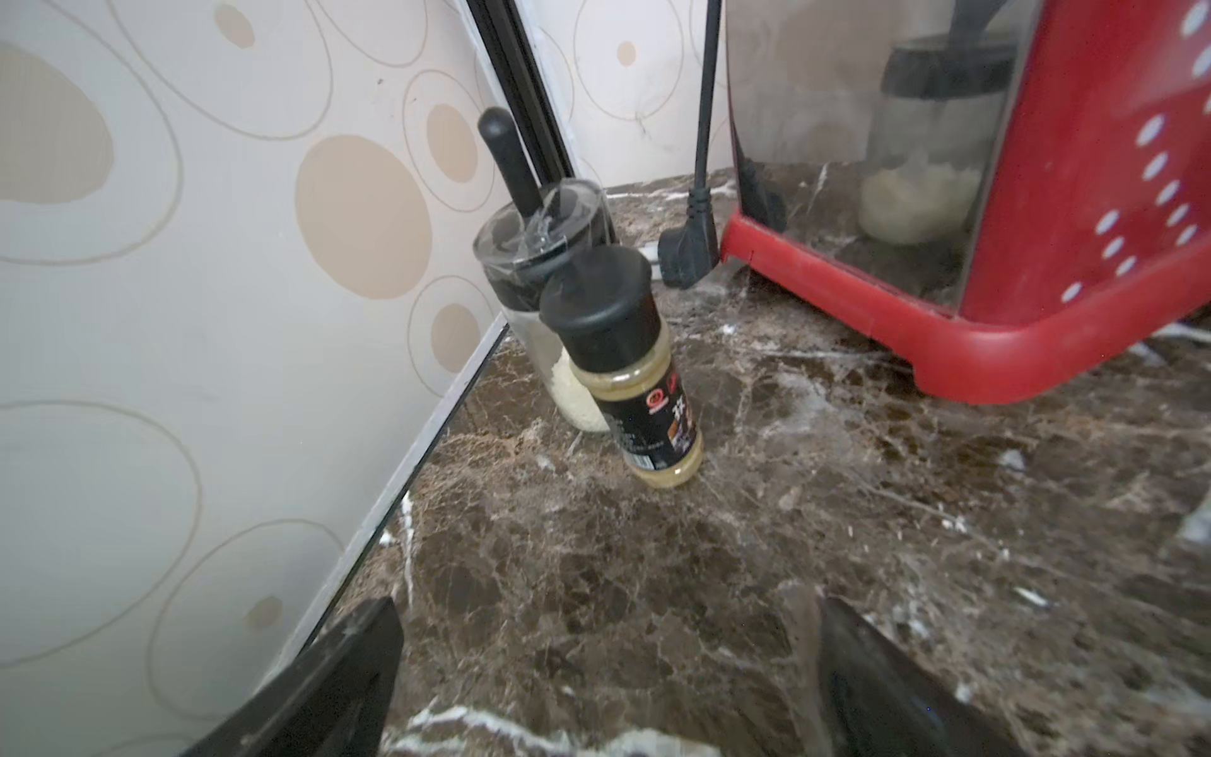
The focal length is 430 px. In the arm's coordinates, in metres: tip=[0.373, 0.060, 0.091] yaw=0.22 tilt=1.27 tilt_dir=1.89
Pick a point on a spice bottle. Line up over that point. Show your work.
Spice bottle: at (623, 366)
Spot straight below the gripper: (671, 699)
Offset right in the picture ~ 0.007 m (as if seen from straight overhead; perspective puts the point's pixel left of the landing spot)
Offset up in the picture ~ 0.078 m
Picture right, in the arm's axes = (cos(yaw), sin(yaw)) = (cos(0.22), sin(0.22)) = (0.976, 0.218)
Picture up, in the arm's axes = (-sin(yaw), cos(yaw)) = (-0.218, 0.976)
Move = offset right * picture right + offset up * picture up = 0.007 * (0.976, 0.218) + 0.078 * (-0.218, 0.976) = (-0.010, 0.078) m
New position = tip + move = (0.373, 0.060) + (-0.010, 0.078) = (0.363, 0.138) m
Distance to move = sqrt((-0.010)**2 + 0.078**2) = 0.079 m
Lined up before the move (within 0.02 m)? 0.079 >= 0.02, so no
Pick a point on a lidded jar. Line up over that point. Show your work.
Lidded jar: at (543, 263)
Spot straight below the gripper: (671, 699)
Offset right in the picture ~ -0.016 m
Offset up in the picture ~ 0.116 m
Picture right, in the arm's axes = (cos(yaw), sin(yaw)) = (cos(0.22), sin(0.22)) = (0.976, 0.218)
Picture up, in the arm's axes = (-sin(yaw), cos(yaw)) = (-0.218, 0.976)
Move = offset right * picture right + offset up * picture up = -0.016 * (0.976, 0.218) + 0.116 * (-0.218, 0.976) = (-0.041, 0.110) m
New position = tip + move = (0.373, 0.060) + (-0.041, 0.110) = (0.332, 0.170) m
Distance to move = sqrt((-0.041)**2 + 0.110**2) = 0.117 m
Lined up before the move (within 0.02 m)? 0.117 >= 0.02, so no
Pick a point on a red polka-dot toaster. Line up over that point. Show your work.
Red polka-dot toaster: at (1049, 263)
Spot straight below the gripper: (671, 699)
Offset right in the picture ~ 0.145 m
Offset up in the picture ~ 0.086 m
Picture right, in the arm's axes = (cos(yaw), sin(yaw)) = (cos(0.22), sin(0.22)) = (0.976, 0.218)
Picture up, in the arm's axes = (-sin(yaw), cos(yaw)) = (-0.218, 0.976)
Move = offset right * picture right + offset up * picture up = 0.145 * (0.976, 0.218) + 0.086 * (-0.218, 0.976) = (0.123, 0.116) m
New position = tip + move = (0.373, 0.060) + (0.123, 0.116) = (0.496, 0.176) m
Distance to move = sqrt(0.123**2 + 0.116**2) = 0.169 m
Lined up before the move (within 0.02 m)? 0.169 >= 0.02, so no
